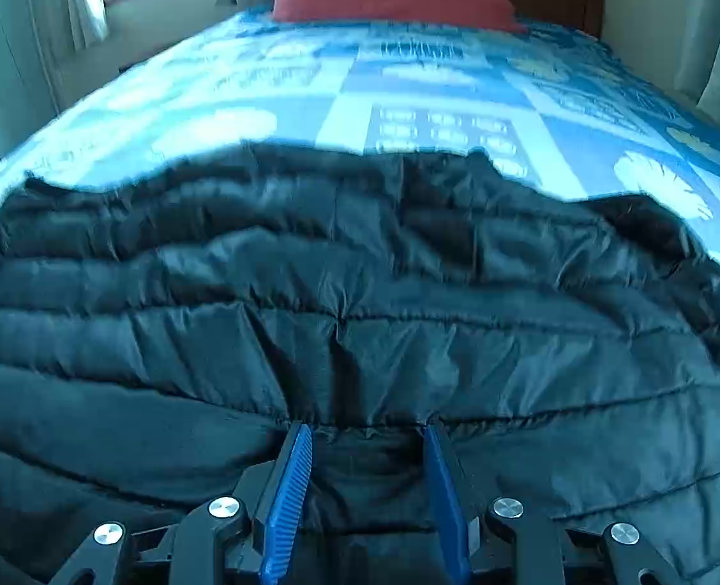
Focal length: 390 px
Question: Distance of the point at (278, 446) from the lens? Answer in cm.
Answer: 11.1

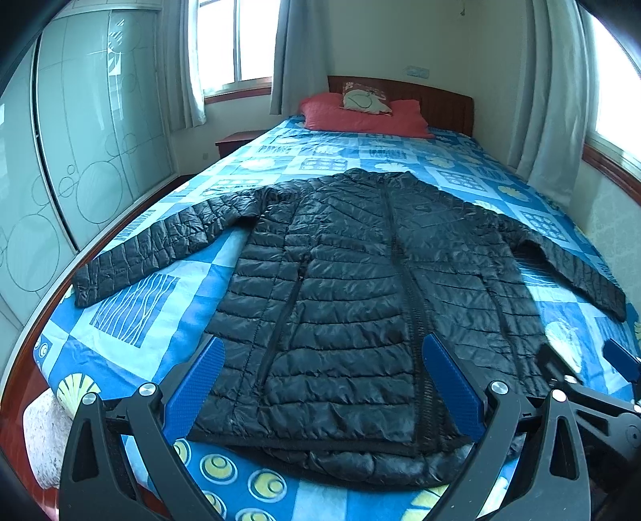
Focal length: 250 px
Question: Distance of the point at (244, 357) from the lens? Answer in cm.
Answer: 25.1

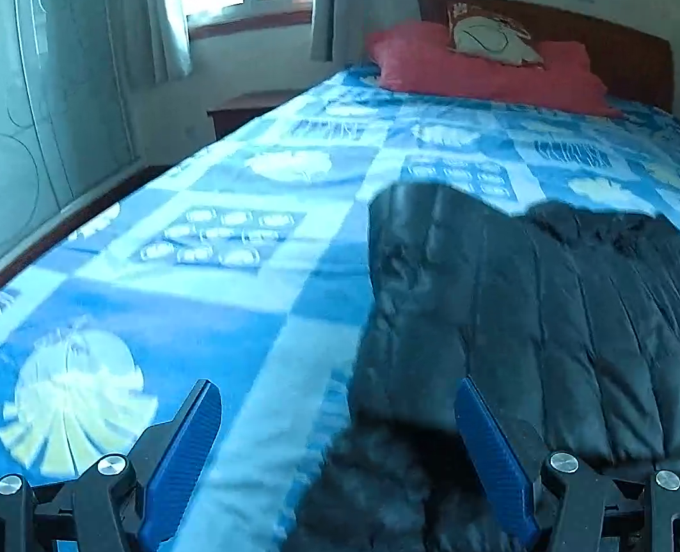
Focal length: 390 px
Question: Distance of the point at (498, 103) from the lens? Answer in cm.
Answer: 98.2

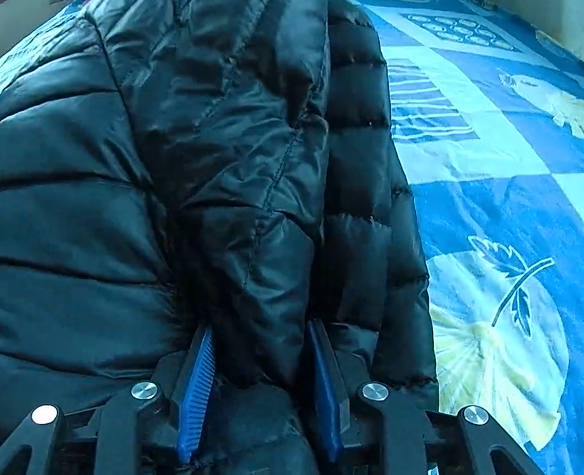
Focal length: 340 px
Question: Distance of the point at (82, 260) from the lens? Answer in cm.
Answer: 9.7

